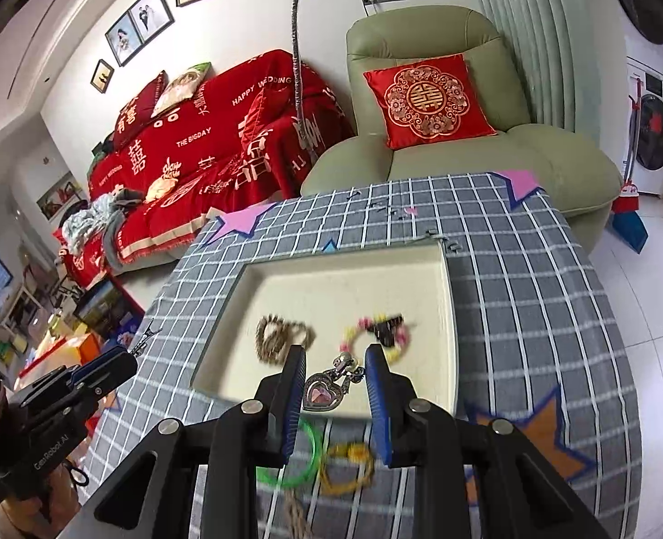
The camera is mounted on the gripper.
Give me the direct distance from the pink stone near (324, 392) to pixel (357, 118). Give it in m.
The straight-line distance between the pink stone near (324, 392) and pixel (357, 118) is 1.23 m.
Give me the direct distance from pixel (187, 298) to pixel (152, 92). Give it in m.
The straight-line distance between pixel (187, 298) and pixel (152, 92) is 1.94 m.
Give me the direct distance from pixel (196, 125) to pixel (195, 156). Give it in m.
The straight-line distance between pixel (196, 125) and pixel (195, 156) is 0.21 m.
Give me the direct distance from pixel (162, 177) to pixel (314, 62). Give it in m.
The straight-line distance between pixel (162, 177) and pixel (314, 62) is 1.24 m.
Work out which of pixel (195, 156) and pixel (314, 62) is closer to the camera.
Comparing how far pixel (195, 156) and pixel (314, 62) are from the camera, the nearer is pixel (314, 62).
